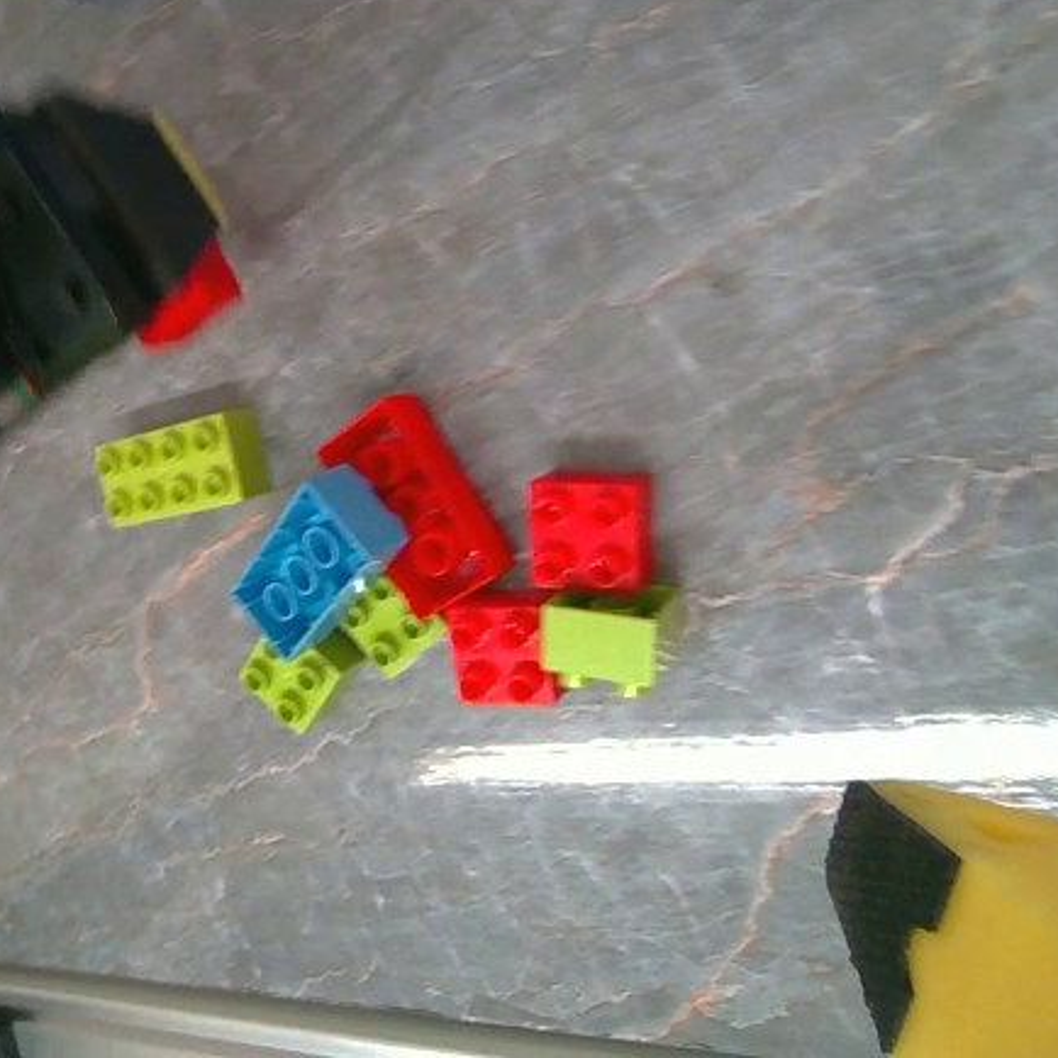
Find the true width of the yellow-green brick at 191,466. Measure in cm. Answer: 3.2 cm
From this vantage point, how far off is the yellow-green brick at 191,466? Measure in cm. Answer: 33.8 cm
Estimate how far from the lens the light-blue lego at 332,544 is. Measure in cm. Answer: 29.4 cm
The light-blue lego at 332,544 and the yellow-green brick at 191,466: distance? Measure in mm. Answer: 72 mm
